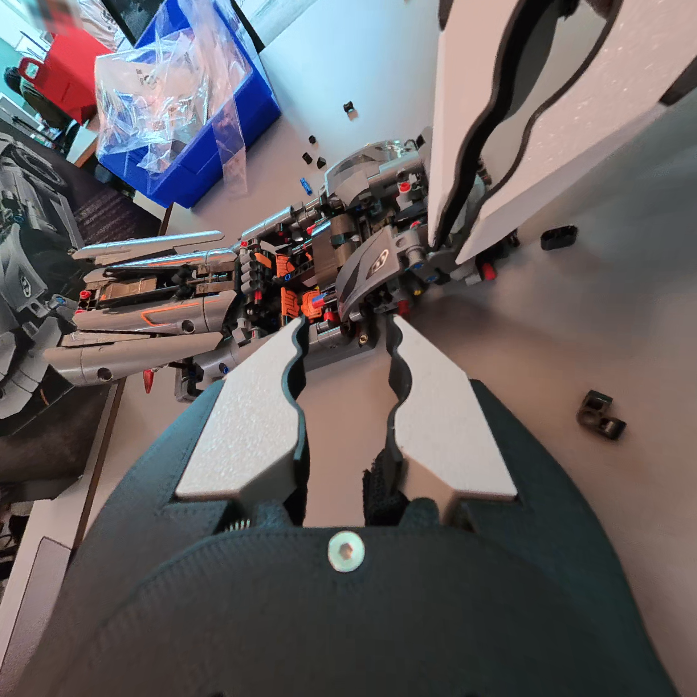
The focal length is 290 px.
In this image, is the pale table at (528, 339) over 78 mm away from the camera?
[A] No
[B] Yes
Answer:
B
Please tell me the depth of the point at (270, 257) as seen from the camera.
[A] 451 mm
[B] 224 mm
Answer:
B
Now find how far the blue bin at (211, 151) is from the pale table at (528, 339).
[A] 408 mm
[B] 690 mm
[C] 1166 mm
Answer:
A
